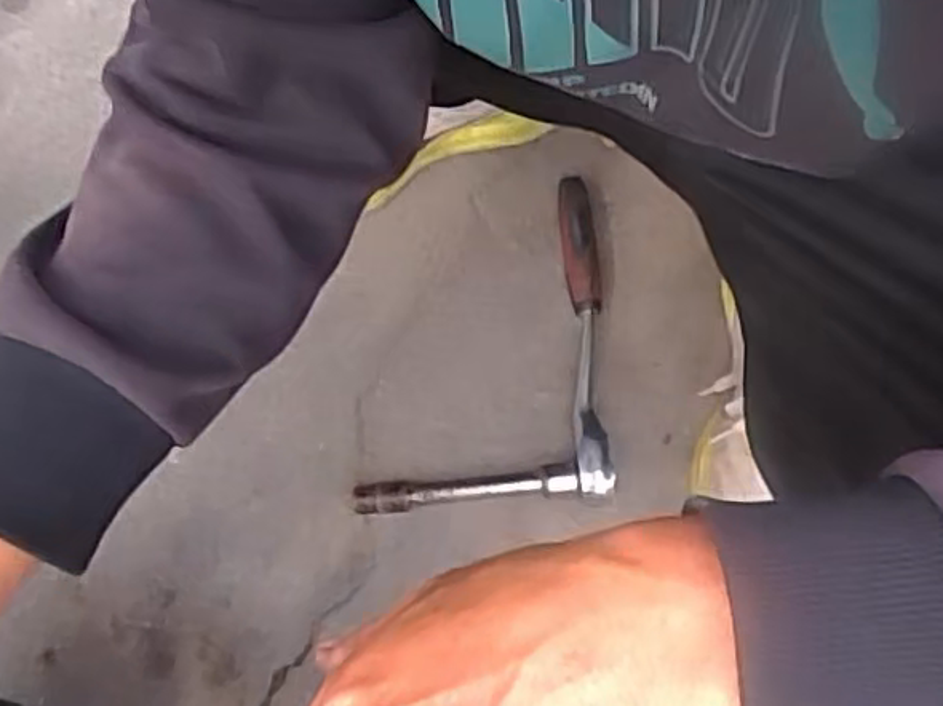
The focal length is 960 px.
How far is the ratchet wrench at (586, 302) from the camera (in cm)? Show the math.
Opposite edges: (567, 175), (567, 494)
Physical span across the line of sight ≈ 23.1 cm
Span in the image = 494 − 175 = 319 px
Distance = focal length × physical span / span in the image = 960 × 23.1 / 319 = 69.5 cm
